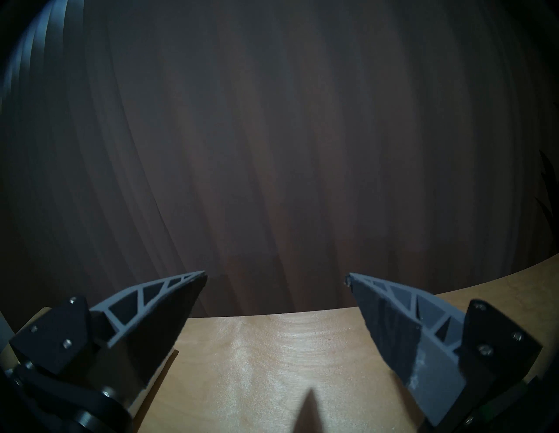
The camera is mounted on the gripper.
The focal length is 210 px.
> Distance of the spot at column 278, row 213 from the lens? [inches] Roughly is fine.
31 inches.
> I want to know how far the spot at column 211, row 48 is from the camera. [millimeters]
605 millimeters.
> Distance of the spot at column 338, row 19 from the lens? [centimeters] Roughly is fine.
52 centimeters.
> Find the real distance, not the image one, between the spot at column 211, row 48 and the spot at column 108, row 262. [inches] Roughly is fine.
45 inches.
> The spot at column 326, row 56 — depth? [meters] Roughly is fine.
0.57 meters.
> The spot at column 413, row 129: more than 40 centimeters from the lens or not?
Yes.
